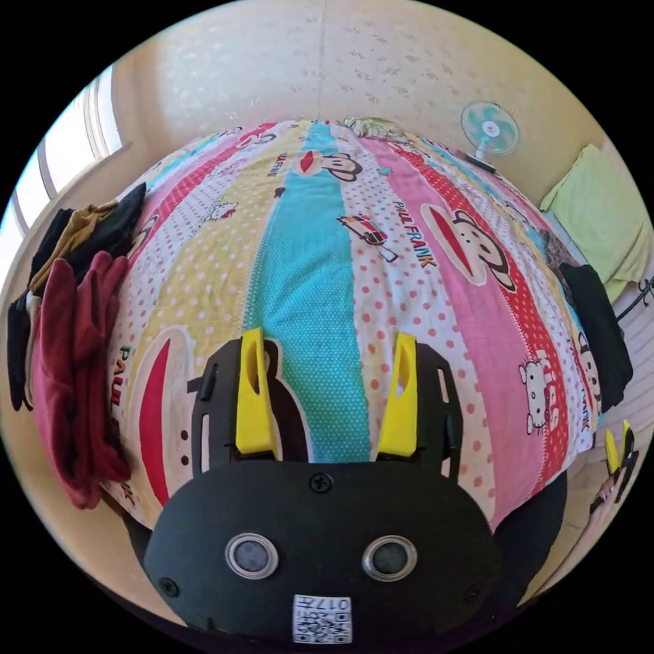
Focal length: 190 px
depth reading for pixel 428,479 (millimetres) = 44
